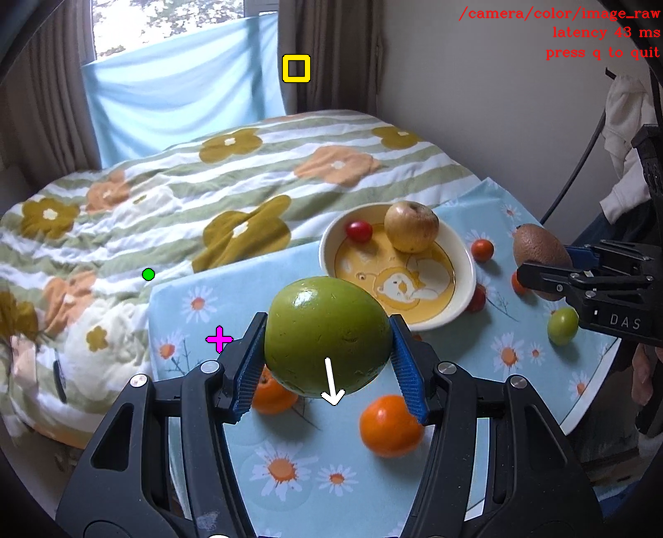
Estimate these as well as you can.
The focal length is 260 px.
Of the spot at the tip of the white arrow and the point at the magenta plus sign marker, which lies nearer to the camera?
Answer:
the spot at the tip of the white arrow
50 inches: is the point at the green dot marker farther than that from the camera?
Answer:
no
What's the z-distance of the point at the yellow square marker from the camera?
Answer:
about 43.7 inches
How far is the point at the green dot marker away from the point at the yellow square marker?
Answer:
about 48.4 inches
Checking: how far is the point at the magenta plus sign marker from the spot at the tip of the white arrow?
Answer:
about 5.6 inches
